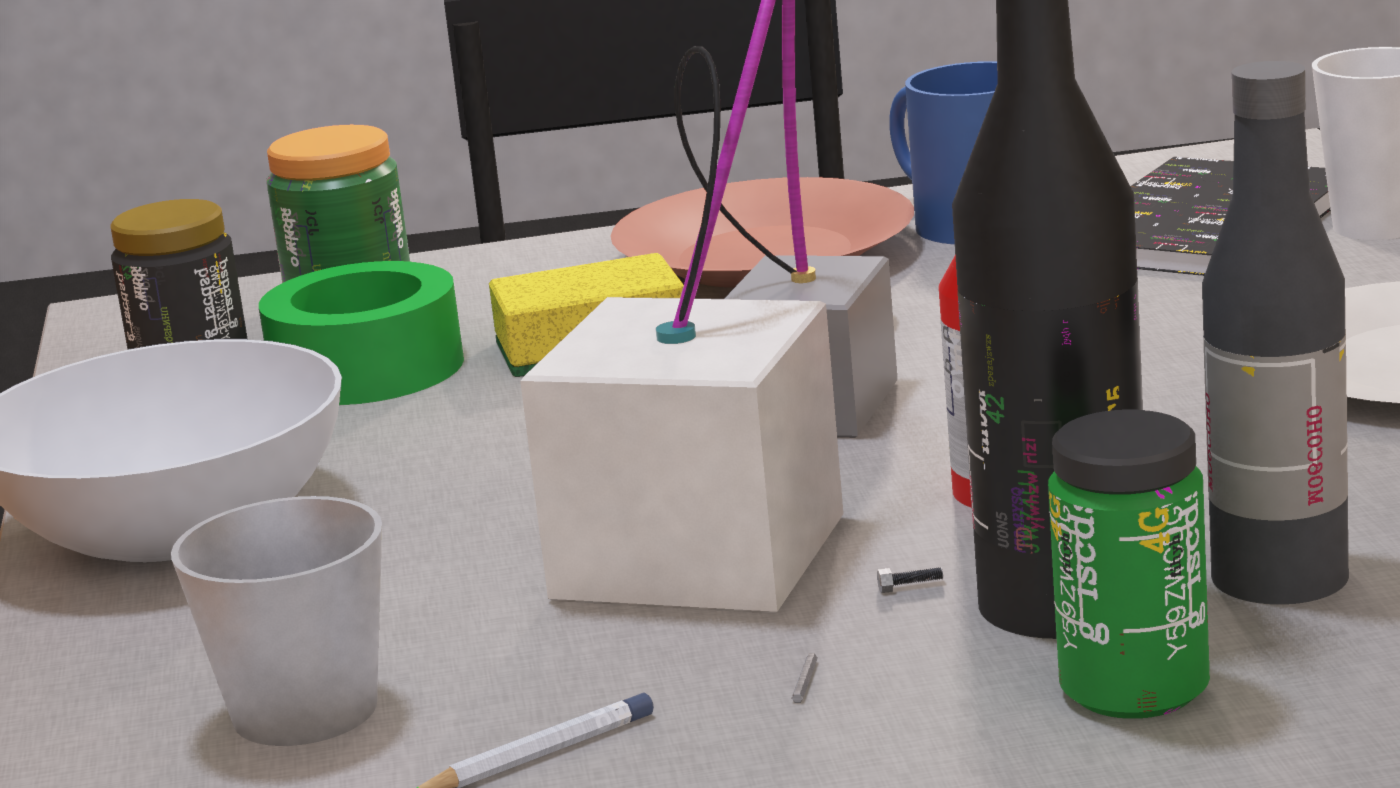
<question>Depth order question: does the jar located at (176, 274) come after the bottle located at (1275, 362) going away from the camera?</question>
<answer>Yes</answer>
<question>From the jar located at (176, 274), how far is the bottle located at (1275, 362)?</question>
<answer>Estimated: 0.66 metres.</answer>
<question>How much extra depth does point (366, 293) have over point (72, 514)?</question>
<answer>Approximately 0.32 metres.</answer>
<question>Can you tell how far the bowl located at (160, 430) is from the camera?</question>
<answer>Maybe 1.44 metres.</answer>
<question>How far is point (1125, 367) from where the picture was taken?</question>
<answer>1.14 metres.</answer>
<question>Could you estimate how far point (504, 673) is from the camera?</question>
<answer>It's roughly 1.19 metres from the lens.</answer>
